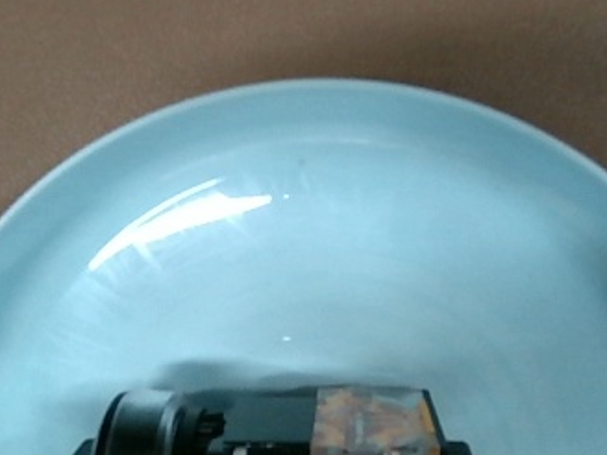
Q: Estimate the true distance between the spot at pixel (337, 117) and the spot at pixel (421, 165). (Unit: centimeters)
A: ~2.0 cm.
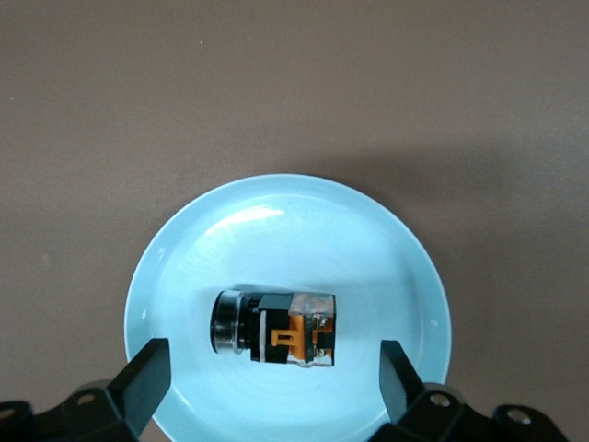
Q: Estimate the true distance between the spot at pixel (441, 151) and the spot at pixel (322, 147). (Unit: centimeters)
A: ~6.8 cm.
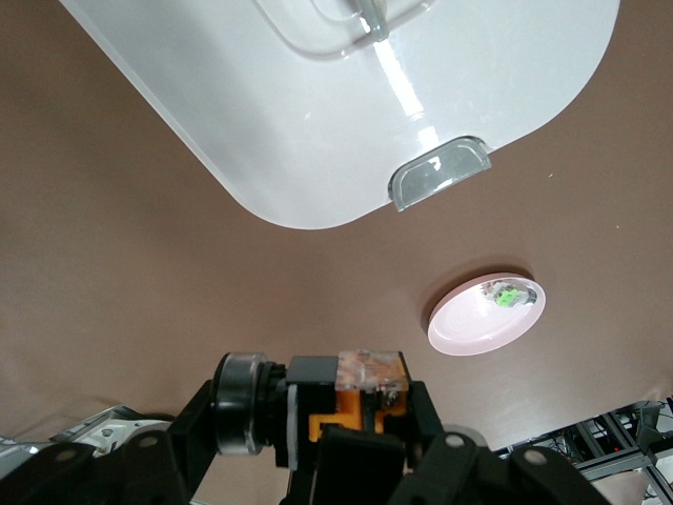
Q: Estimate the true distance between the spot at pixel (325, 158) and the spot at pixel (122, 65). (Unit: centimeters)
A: ~10.9 cm.
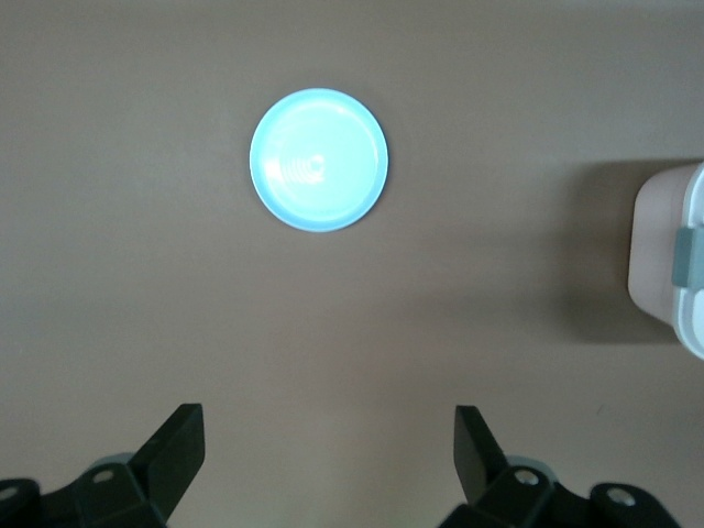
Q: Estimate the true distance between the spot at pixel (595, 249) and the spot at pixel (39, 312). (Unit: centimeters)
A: ~81.5 cm.
